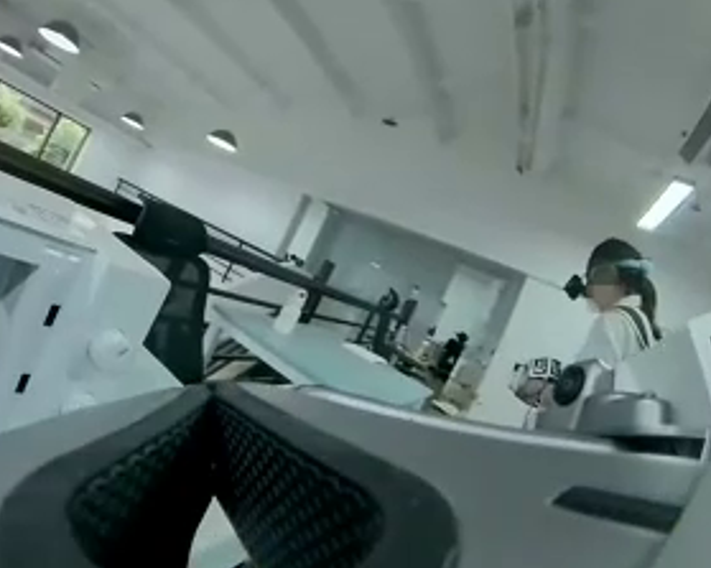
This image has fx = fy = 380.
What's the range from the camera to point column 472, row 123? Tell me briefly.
15.5 feet or so.
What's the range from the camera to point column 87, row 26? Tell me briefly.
11.4 feet or so.
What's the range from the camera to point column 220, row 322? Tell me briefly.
5.0 feet or so.
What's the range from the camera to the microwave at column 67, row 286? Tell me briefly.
0.9 feet or so.
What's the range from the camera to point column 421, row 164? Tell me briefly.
17.6 feet or so.
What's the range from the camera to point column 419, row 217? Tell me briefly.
17.7 feet or so.
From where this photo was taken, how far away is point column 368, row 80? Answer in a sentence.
The camera is 14.4 feet from point column 368, row 80.
